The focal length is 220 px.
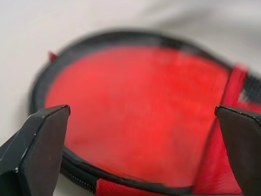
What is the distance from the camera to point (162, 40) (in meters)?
0.243

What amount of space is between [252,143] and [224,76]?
0.141 m

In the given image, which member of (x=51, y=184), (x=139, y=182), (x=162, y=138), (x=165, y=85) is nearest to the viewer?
(x=51, y=184)

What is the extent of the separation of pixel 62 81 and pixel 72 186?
0.094m

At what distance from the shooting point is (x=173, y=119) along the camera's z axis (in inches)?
6.81

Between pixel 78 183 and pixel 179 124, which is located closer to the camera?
pixel 78 183

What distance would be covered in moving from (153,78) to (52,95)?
91 millimetres

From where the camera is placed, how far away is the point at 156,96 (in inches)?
7.55

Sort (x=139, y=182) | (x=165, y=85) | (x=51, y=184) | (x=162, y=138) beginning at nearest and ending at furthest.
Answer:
(x=51, y=184) → (x=139, y=182) → (x=162, y=138) → (x=165, y=85)

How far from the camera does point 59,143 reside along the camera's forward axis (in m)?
0.088

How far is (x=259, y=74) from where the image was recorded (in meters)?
0.234

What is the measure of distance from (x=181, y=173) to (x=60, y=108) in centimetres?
8.8

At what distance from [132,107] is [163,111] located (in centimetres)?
2.5

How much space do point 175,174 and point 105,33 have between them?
0.571 feet

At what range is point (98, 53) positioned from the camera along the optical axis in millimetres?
229

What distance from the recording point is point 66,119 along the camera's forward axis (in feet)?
0.332

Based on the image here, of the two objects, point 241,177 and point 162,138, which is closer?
point 241,177

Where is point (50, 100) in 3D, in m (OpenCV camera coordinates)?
(-0.065, 0.002, 0.179)

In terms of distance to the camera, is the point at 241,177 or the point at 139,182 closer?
the point at 241,177

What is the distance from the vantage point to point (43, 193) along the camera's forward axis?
0.070 m

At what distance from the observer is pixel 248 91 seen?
183mm

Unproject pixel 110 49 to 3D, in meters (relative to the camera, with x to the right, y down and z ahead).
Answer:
(-0.022, -0.051, 0.234)

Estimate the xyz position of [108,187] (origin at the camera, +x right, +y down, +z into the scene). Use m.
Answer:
(-0.012, 0.050, 0.125)
